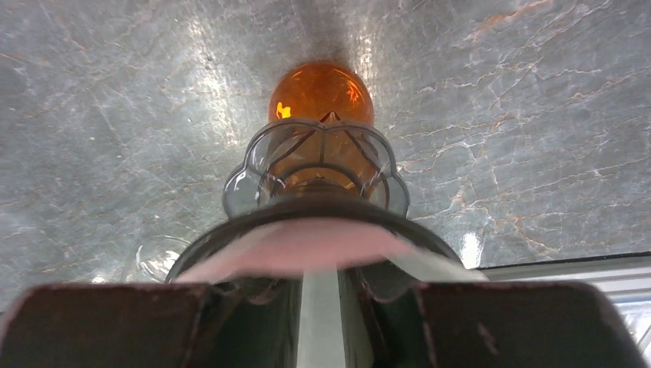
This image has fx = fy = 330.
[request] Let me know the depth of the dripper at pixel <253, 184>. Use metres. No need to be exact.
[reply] about 0.16 metres
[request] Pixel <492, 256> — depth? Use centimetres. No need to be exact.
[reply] about 39 centimetres
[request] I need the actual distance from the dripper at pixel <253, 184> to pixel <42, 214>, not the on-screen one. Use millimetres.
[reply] about 319 millimetres
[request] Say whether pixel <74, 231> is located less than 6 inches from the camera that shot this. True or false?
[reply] false
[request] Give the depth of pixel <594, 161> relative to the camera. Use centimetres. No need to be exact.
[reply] about 32 centimetres
